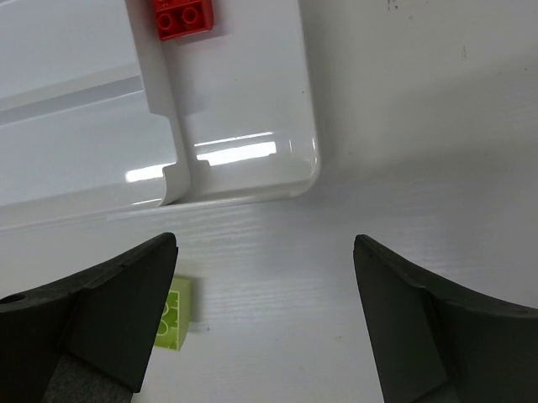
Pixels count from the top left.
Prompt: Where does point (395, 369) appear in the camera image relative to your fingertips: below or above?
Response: Point (395, 369) appears below the fingertips in the camera image.

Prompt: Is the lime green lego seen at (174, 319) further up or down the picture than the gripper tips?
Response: The lime green lego seen at (174, 319) is further down in the picture.

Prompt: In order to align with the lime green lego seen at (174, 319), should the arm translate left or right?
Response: It's left for the lime green lego seen at (174, 319).

